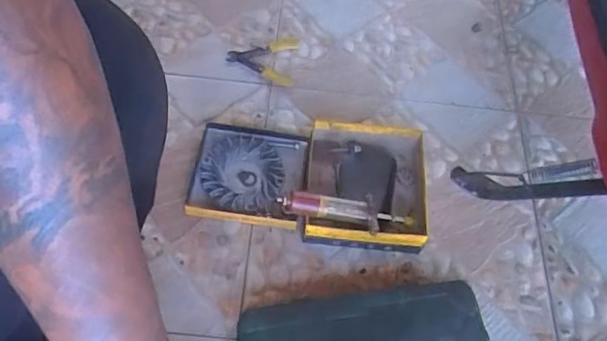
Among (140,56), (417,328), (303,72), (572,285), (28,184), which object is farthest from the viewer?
(303,72)

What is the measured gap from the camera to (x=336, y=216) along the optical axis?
2.221ft

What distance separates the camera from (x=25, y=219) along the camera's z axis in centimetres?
22.4

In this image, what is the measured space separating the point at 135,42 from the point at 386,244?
469 mm

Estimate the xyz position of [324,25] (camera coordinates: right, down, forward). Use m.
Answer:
(0.036, -0.252, 0.936)

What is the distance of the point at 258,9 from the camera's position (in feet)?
3.040

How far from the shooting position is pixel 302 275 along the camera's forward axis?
2.292ft

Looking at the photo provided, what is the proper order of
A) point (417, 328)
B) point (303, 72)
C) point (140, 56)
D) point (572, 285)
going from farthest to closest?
point (303, 72) > point (572, 285) > point (417, 328) > point (140, 56)

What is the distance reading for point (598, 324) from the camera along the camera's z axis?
693 millimetres

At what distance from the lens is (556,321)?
690mm

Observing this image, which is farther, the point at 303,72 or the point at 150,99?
the point at 303,72

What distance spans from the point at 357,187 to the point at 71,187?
22.32 inches

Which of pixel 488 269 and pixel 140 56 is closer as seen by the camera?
pixel 140 56

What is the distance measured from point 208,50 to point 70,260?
687 millimetres

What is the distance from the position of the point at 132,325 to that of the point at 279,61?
27.04 inches

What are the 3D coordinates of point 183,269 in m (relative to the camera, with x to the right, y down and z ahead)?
(-0.156, 0.128, 0.697)

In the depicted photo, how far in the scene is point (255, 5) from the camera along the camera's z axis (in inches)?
36.97

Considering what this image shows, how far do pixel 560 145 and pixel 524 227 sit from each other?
0.168 m

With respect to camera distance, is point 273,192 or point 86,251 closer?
point 86,251

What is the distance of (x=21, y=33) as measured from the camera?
0.213 m

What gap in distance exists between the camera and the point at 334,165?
0.778 m

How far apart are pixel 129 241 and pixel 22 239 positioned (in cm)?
4.4

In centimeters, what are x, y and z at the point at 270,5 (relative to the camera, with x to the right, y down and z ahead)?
(-5.6, -28.0, 91.2)
